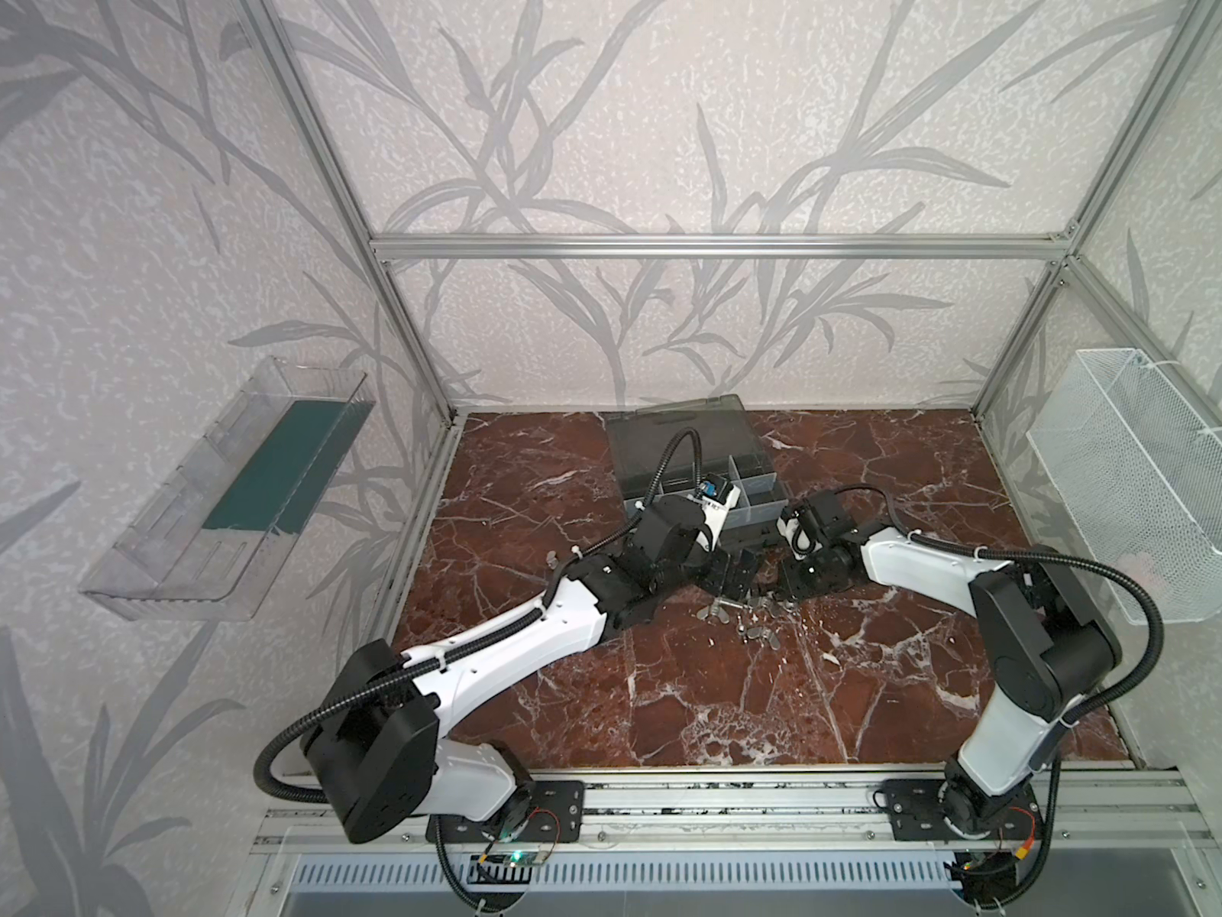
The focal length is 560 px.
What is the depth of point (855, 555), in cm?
69.5
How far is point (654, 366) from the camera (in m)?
1.206
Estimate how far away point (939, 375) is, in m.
1.229
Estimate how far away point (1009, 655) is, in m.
0.498
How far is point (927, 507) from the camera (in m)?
1.080
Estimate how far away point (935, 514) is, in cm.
107.2
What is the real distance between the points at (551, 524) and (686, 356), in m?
0.442
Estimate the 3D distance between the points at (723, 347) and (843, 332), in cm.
24.4
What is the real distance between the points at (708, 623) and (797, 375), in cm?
58.1
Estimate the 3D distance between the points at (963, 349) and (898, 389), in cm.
15.4
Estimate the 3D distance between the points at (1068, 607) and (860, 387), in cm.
80.6
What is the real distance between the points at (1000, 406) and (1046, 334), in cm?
20.1
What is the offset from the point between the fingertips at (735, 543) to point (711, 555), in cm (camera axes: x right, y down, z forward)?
-3.7, 0.0, -9.5
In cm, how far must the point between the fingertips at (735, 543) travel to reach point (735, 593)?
10.3
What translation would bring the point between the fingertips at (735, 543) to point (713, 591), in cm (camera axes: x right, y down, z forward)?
-3.5, 4.6, -9.4
